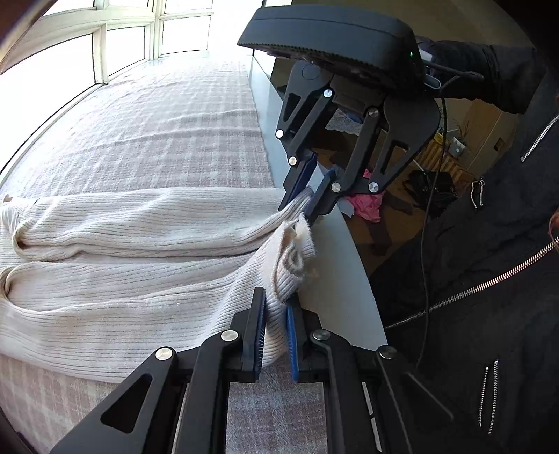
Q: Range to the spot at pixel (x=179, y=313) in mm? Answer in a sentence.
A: From where the picture was taken, the spot at pixel (x=179, y=313) is about 145 mm away.
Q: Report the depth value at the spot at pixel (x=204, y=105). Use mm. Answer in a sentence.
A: Seen from the camera, the spot at pixel (x=204, y=105) lies at a depth of 388 mm.
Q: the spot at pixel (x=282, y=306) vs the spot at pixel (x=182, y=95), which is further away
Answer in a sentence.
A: Of the spot at pixel (x=282, y=306) and the spot at pixel (x=182, y=95), the more remote from the camera is the spot at pixel (x=182, y=95).
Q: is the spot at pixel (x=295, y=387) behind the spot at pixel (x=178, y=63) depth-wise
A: No.
